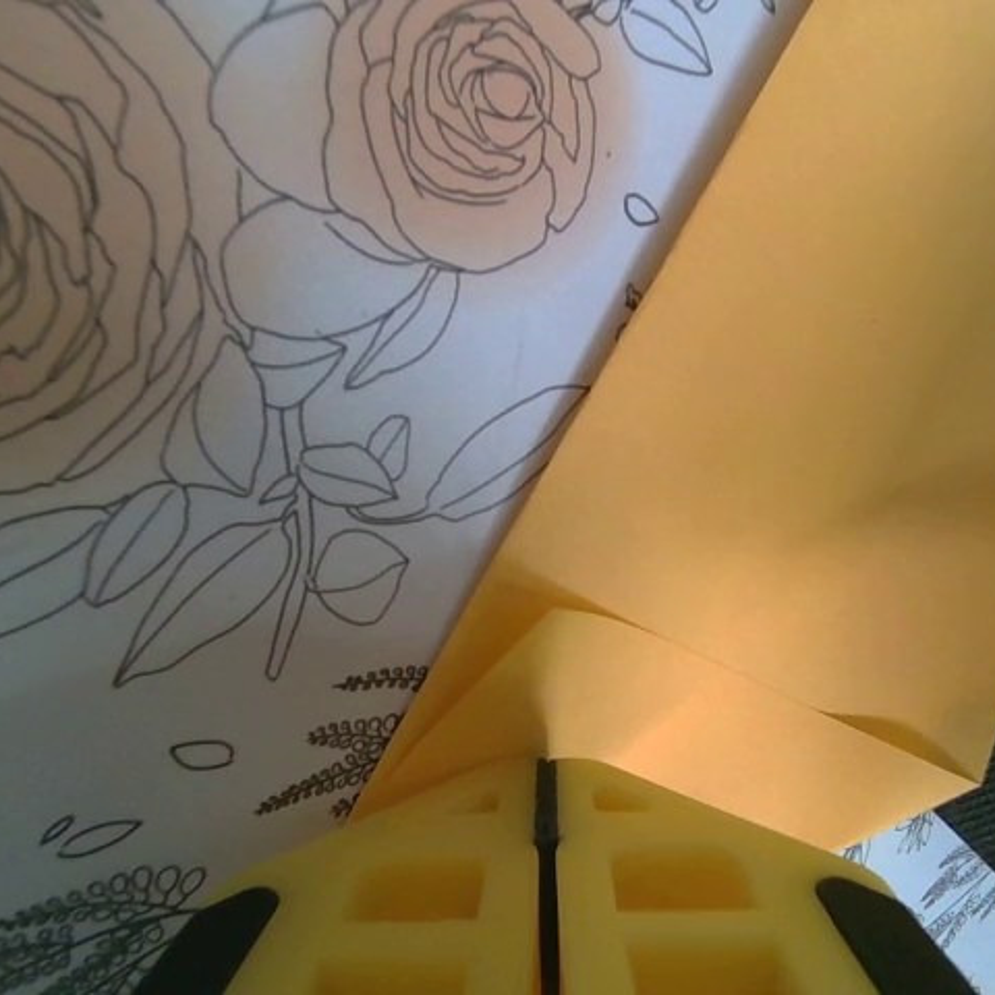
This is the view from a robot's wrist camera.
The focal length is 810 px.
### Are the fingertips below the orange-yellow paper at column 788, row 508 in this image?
Yes.

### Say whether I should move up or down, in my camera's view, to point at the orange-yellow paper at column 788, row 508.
Up.

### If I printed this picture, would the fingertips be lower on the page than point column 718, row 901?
No.

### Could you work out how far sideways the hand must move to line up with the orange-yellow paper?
0.031 m right.

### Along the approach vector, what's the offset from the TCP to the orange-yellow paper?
~0.024 m.

